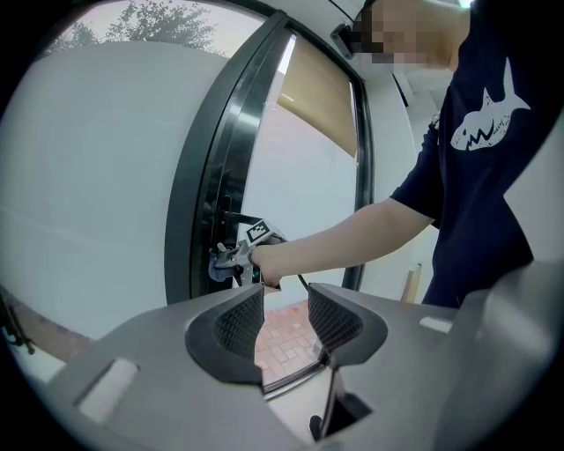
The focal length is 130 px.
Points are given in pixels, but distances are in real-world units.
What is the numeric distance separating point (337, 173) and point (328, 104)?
421mm

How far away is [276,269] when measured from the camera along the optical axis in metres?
0.26

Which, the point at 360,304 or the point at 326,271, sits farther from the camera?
the point at 326,271

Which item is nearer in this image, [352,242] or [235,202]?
[352,242]

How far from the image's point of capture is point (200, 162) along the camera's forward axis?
11.07 inches

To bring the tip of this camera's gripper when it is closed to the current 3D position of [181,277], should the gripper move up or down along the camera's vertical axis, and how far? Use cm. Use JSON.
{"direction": "down", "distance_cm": 9.0}

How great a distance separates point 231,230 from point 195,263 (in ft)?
0.45

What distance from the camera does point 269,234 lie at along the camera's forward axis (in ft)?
1.00

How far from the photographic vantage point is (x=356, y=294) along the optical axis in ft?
0.25

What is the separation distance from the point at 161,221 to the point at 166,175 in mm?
117

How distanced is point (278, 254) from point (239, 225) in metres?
0.19

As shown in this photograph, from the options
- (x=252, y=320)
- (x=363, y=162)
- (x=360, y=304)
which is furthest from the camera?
(x=363, y=162)

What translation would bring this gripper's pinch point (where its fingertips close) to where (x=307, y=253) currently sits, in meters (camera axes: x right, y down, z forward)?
(0.036, 0.001, 0.128)

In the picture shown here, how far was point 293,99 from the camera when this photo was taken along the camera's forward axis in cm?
46.8

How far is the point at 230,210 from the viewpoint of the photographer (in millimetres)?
372

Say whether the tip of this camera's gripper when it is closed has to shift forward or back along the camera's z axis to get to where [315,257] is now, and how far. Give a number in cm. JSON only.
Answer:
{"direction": "forward", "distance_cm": 12.2}

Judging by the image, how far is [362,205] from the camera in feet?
2.82

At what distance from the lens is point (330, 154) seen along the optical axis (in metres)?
0.64

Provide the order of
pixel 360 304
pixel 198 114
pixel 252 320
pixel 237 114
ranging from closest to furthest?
pixel 360 304
pixel 252 320
pixel 198 114
pixel 237 114

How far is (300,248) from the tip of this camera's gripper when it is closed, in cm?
13.8

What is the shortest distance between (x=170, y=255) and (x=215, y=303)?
1.062 feet

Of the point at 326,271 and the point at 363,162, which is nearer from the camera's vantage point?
the point at 326,271

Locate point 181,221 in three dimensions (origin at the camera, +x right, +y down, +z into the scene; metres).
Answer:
(-0.256, -0.005, 0.284)

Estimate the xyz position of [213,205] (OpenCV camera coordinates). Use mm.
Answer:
(-190, -48, 334)

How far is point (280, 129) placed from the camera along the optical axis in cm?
46.2

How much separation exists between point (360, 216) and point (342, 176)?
59.7 centimetres

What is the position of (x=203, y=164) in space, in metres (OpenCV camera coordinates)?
(-0.201, -0.148, 0.286)
